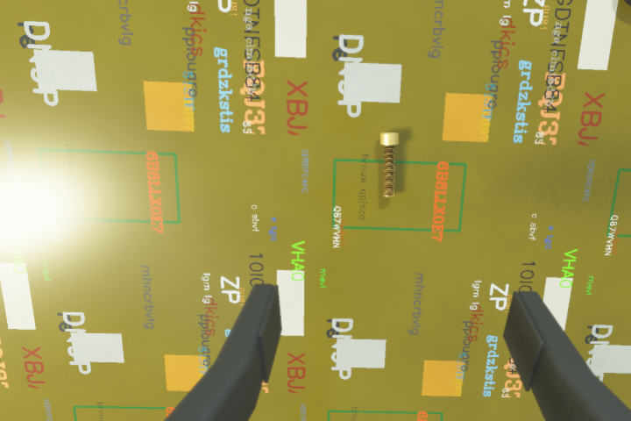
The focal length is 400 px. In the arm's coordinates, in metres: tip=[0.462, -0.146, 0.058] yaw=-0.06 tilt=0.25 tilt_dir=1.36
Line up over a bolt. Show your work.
Bolt: at (389, 161)
Spot straight below the gripper: (373, 224)
Offset right in the picture ≈ 0.007 m
Offset up in the picture ≈ 0.034 m
Picture right, in the arm's axes = (cos(yaw), sin(yaw)) = (cos(-0.06), sin(-0.06)) = (0.998, -0.060)
Picture up, in the arm's axes = (-sin(yaw), cos(yaw)) = (0.060, 0.998)
Move = offset right × picture right + offset up × picture up = 0.007 × (0.998, -0.060) + 0.034 × (0.060, 0.998) = (0.009, 0.034) m
New position = tip + move = (0.462, -0.146) + (0.009, 0.034) = (0.471, -0.112) m
Length of the move = √(0.009² + 0.034²) = 0.035 m
Lined up before the move (within 0.02 m)? 0.035 ≥ 0.02, so no
